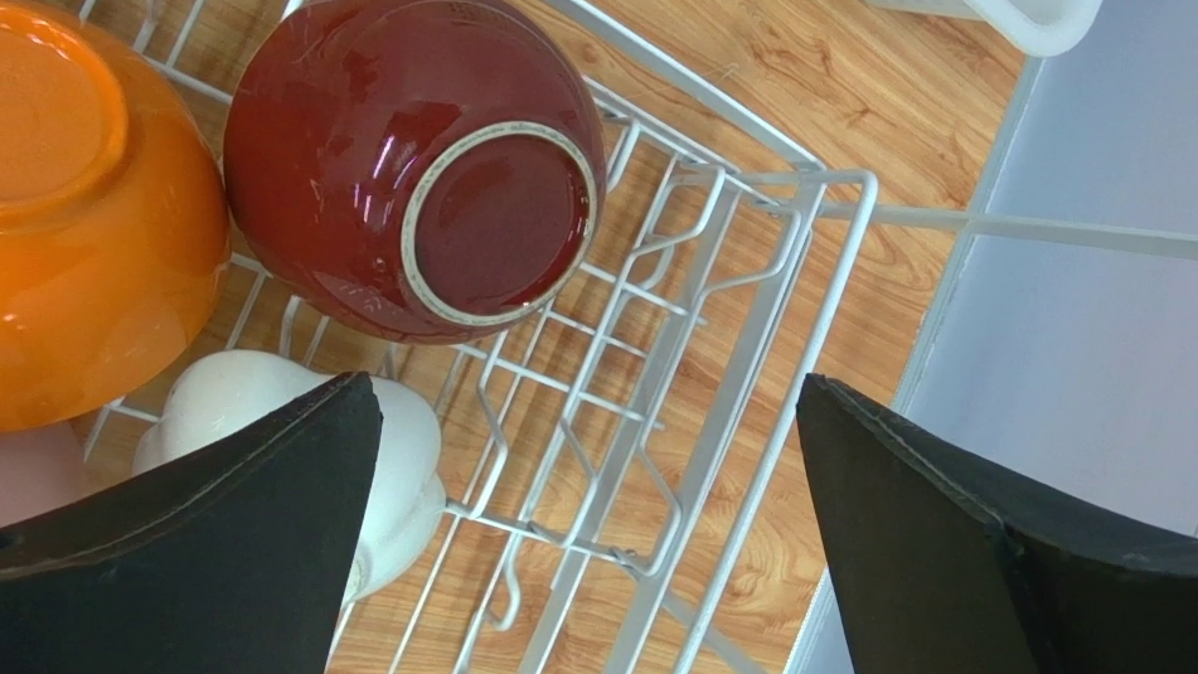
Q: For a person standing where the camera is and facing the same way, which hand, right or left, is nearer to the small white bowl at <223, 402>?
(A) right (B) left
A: (B) left
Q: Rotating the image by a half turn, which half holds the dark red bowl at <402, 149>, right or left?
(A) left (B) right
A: (B) right
